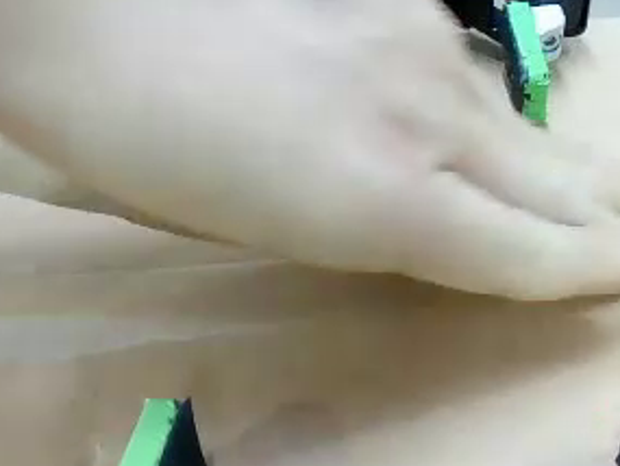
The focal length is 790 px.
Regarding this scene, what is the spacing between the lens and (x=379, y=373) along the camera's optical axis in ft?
0.54

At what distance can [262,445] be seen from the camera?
0.508ft

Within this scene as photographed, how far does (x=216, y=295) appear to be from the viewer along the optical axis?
0.624 feet

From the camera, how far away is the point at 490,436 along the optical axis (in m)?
0.15

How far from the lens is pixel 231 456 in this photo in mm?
154

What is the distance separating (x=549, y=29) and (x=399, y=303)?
4.60 inches

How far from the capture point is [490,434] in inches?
5.80

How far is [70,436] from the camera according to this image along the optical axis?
0.535 feet

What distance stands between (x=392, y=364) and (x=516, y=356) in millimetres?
27

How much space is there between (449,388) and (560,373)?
2.3 cm

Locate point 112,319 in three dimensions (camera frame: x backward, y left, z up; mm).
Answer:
(-189, 48, -21)

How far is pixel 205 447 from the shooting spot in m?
0.15

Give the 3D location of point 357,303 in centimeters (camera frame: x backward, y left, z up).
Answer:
(-18.1, -1.1, -1.6)

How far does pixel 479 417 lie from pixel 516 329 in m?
0.03

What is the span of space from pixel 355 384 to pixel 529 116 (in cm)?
11.0

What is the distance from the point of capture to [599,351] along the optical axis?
160mm

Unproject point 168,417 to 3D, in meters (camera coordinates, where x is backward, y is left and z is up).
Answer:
(-0.129, 0.024, -0.031)
